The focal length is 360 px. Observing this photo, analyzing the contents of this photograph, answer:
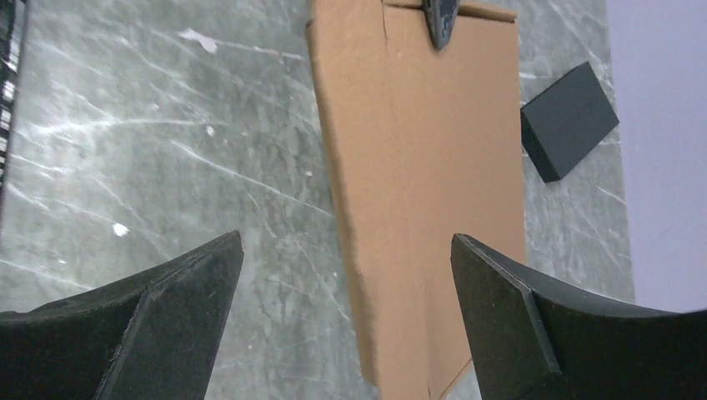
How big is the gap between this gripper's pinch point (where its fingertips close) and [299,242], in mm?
193

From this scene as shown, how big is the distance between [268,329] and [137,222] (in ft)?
0.453

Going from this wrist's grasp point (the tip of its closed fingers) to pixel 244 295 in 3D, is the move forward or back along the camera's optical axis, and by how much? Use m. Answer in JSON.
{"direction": "forward", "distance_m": 0.161}

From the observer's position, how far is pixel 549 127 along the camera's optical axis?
450 millimetres

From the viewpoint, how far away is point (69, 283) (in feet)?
0.865

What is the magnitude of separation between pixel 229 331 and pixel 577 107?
1.611 ft

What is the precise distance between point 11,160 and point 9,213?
3.9 centimetres

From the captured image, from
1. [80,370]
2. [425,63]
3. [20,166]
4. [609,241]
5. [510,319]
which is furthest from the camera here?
[609,241]

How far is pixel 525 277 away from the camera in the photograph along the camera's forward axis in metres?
0.095

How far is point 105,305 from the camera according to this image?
0.075m

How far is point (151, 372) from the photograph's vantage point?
85 mm

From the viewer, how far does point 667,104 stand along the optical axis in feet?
1.615

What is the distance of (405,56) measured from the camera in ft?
0.668

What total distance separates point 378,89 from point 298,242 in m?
0.186

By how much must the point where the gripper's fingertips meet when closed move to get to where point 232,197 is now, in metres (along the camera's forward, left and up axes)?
(0.167, 0.106, 0.020)

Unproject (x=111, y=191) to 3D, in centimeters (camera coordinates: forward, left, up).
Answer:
(28.1, 19.5, 0.6)

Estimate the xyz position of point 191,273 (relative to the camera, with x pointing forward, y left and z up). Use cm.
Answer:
(10.5, 4.9, -2.2)

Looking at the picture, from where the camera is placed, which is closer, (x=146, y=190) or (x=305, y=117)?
(x=146, y=190)

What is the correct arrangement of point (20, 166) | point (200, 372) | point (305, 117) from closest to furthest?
point (200, 372), point (20, 166), point (305, 117)

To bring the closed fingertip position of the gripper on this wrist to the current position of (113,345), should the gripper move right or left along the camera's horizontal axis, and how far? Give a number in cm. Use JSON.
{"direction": "left", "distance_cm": 4.4}

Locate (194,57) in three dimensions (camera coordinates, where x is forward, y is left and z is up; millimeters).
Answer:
(318, 146, 125)

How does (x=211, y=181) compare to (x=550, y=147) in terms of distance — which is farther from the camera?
(x=550, y=147)

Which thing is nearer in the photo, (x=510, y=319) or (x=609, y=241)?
(x=510, y=319)

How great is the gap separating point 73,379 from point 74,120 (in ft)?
0.949

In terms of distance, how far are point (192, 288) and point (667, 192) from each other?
605mm

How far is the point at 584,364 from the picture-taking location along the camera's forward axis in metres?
0.062

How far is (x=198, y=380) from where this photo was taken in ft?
0.362
